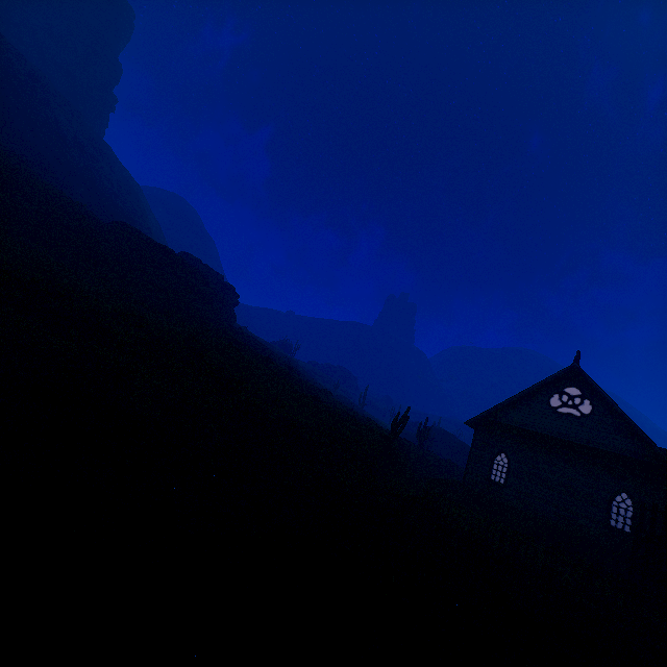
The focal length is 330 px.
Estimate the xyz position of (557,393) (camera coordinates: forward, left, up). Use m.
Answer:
(21.14, -14.17, -3.80)

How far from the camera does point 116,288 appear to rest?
2303cm

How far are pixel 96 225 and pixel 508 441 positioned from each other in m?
39.2

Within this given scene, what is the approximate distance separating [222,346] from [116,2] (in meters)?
72.0

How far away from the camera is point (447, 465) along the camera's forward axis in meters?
34.2

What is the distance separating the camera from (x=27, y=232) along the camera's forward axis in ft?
71.3

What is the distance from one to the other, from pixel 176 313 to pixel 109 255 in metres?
7.51

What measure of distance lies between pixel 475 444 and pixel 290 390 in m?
13.3

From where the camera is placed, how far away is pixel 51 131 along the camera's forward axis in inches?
1625

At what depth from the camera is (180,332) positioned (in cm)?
2198

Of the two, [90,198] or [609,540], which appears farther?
[90,198]

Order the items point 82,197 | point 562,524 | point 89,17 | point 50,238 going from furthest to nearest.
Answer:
1. point 89,17
2. point 82,197
3. point 50,238
4. point 562,524

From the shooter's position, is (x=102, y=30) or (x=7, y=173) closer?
(x=7, y=173)

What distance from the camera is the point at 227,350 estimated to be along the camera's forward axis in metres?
23.1

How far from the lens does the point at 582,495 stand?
1855cm

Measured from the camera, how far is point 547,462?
2009 cm

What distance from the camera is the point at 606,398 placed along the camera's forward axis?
18922mm

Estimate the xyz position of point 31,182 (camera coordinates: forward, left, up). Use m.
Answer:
(27.17, 24.58, 12.27)

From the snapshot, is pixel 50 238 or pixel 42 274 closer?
pixel 42 274

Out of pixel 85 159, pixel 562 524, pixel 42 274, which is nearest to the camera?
pixel 42 274

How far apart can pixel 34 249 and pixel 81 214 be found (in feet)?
40.2

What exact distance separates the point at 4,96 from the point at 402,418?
177 ft

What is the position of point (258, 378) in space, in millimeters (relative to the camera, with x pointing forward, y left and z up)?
(21047, 4703, -2861)
